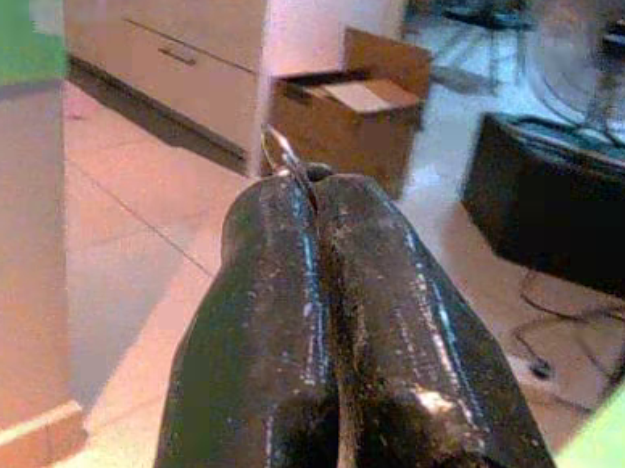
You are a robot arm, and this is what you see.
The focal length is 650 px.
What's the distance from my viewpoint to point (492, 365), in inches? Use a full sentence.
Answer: Point (492, 365) has a depth from the camera of 2.5 inches.
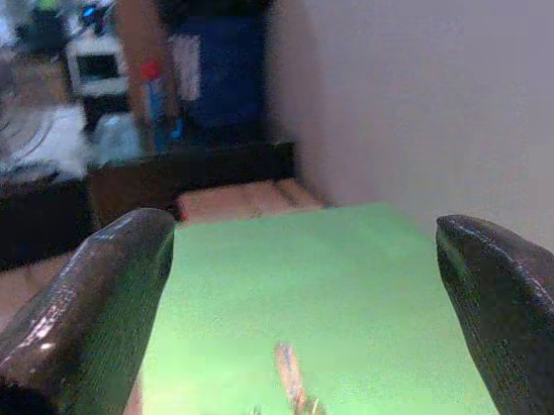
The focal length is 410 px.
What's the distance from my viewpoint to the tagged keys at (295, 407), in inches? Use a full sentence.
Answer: The tagged keys at (295, 407) has a depth from the camera of 15.3 inches.
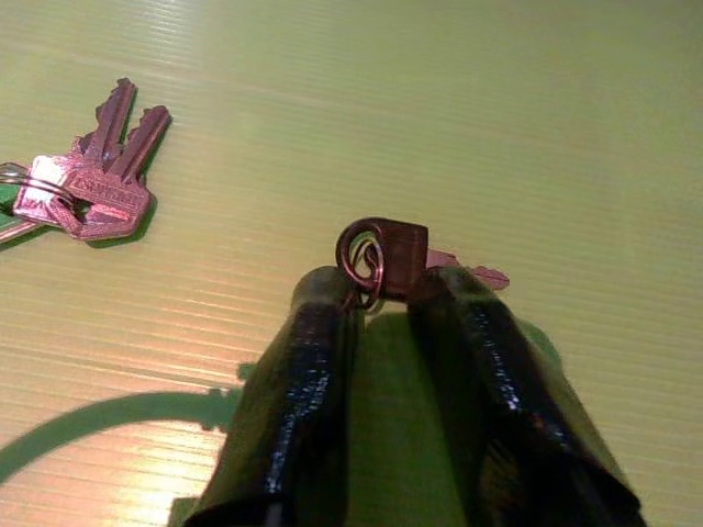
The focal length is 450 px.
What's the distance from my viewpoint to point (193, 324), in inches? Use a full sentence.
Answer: Point (193, 324) has a depth from the camera of 4.0 inches.
